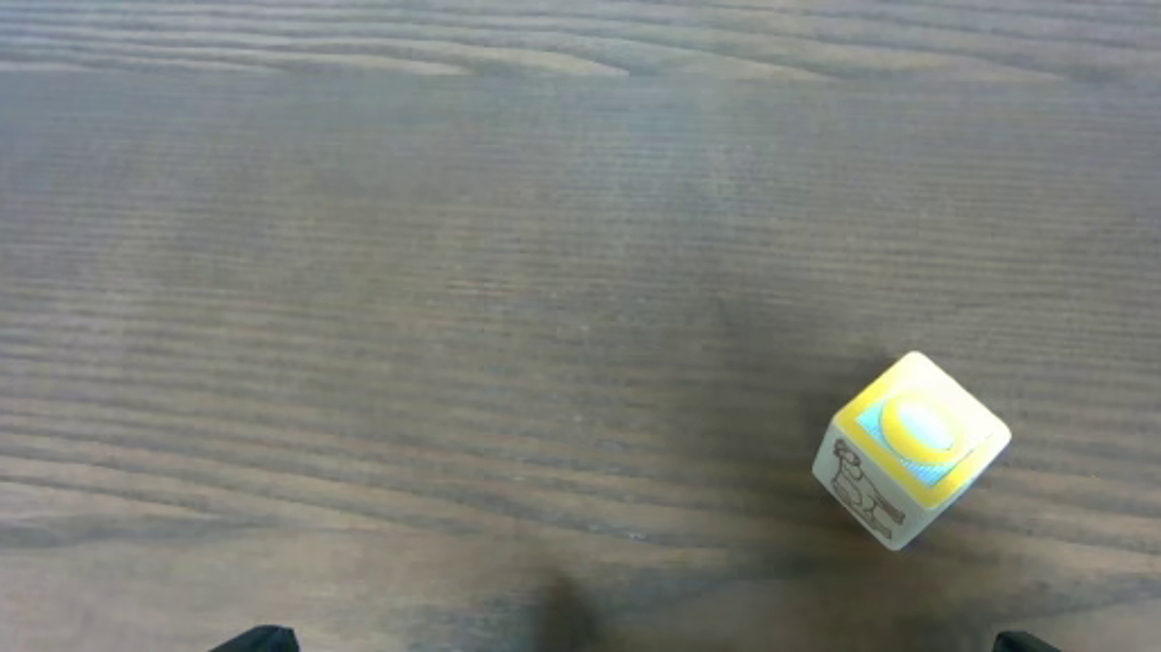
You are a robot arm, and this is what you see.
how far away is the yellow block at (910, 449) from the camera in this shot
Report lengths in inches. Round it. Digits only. 6
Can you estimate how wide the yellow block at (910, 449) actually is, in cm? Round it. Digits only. 4
